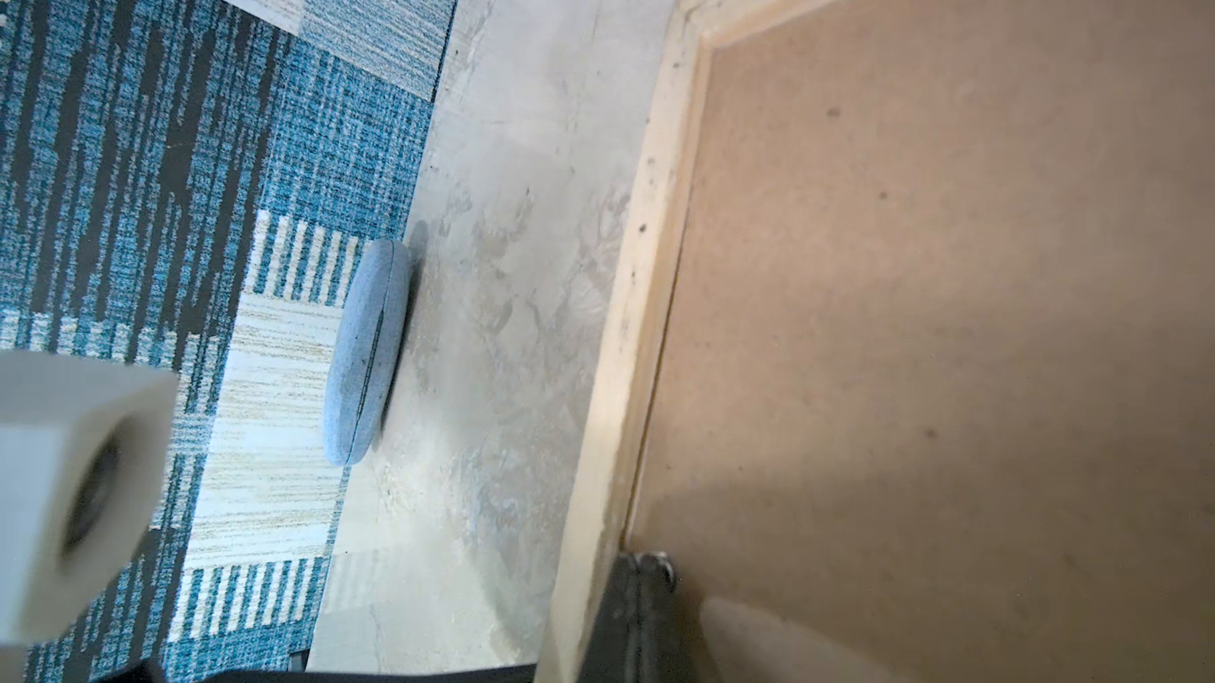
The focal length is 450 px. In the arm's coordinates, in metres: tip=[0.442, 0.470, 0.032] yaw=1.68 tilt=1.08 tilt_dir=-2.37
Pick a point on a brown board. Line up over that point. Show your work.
Brown board: pixel (961, 493)
Going straight down, the gripper lands at: (659, 582)
Offset right in the image ≈ 0.059 m
Offset up in the image ≈ 0.018 m
Image right, in the arm's axes = (cos(yaw), sin(yaw)) = (cos(1.68), sin(1.68)) = (-0.109, 0.994)
Image up, in the arm's axes = (-sin(yaw), cos(yaw)) = (-0.994, -0.109)
Move = offset right * image right + offset up * image up = 0.059 * (-0.109, 0.994) + 0.018 * (-0.994, -0.109) = (-0.024, 0.057) m
Goal = tip + move = (0.442, 0.470) + (-0.024, 0.057) = (0.418, 0.527) m
Distance to move = sqrt((-0.024)^2 + 0.057^2) = 0.062 m
Lined up before the move (within 0.02 m)? 0.062 >= 0.02, so no
